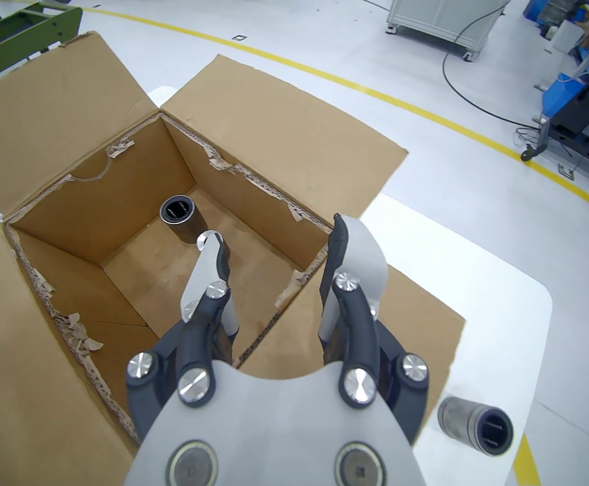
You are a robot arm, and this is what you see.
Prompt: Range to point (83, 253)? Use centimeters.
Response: 31.9 cm

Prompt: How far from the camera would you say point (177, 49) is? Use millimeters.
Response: 2036 mm

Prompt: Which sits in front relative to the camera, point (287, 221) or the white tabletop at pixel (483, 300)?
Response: point (287, 221)

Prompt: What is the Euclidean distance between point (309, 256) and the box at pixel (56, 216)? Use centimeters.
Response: 32.6 cm

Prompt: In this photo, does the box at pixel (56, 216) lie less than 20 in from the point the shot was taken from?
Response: yes

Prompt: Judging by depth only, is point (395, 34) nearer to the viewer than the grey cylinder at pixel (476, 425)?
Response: no

